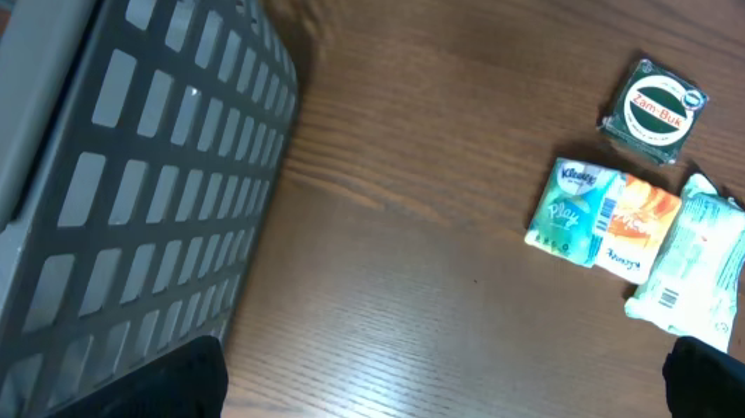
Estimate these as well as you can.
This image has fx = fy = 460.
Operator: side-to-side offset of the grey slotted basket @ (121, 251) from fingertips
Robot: Left by 13.3 cm
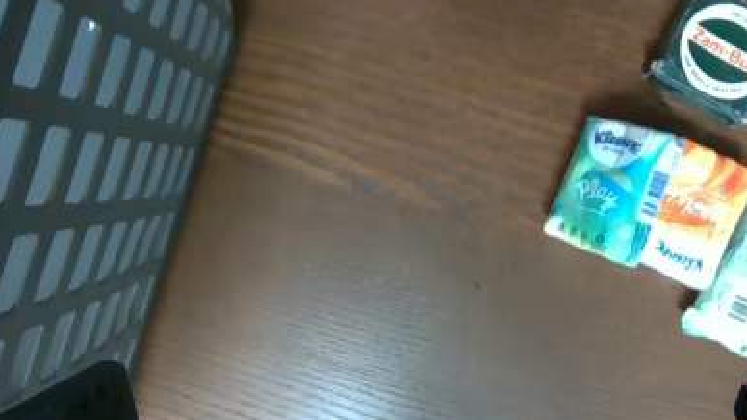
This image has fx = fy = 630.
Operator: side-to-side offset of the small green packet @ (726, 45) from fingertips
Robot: Right by 17.1 cm
